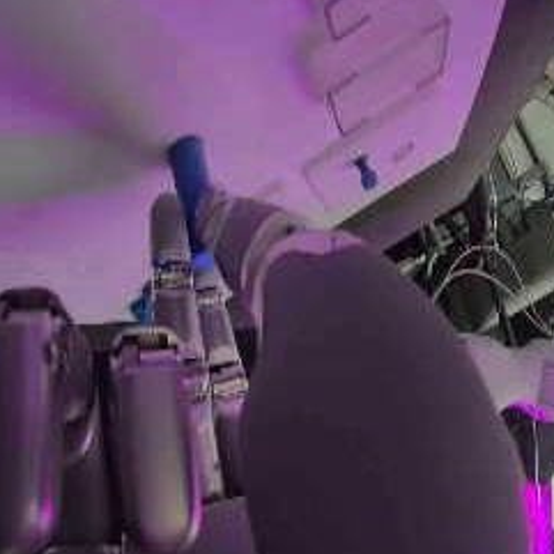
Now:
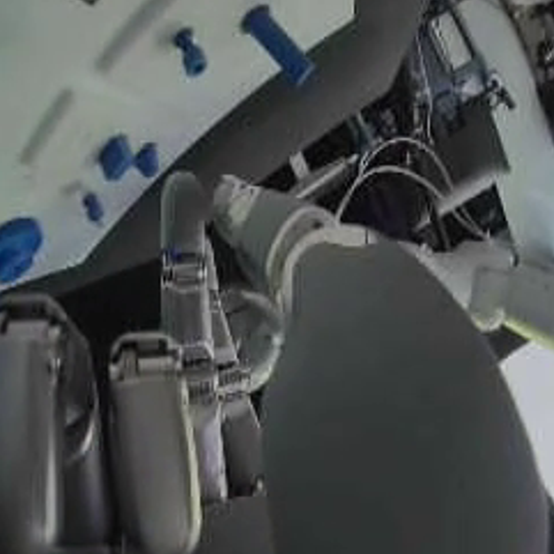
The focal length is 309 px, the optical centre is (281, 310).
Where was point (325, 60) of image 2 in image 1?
[422, 180]
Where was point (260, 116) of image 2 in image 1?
[369, 219]
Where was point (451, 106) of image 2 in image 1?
[516, 211]
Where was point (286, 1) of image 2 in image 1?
[417, 139]
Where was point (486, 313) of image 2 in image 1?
[552, 404]
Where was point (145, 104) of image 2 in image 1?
[311, 201]
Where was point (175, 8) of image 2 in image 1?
[359, 140]
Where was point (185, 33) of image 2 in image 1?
[357, 157]
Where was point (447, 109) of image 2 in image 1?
[512, 213]
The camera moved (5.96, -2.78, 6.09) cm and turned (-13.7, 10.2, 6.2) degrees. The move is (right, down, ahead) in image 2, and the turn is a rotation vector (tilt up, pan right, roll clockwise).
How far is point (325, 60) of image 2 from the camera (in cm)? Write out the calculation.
Same point in image 1: (422, 180)
Lens distortion: too large to triangulate
Estimated depth ~ 29.5 cm
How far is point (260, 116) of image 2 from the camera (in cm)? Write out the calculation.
Same point in image 1: (369, 219)
Lens distortion: too large to triangulate
Estimated depth ~ 34.1 cm
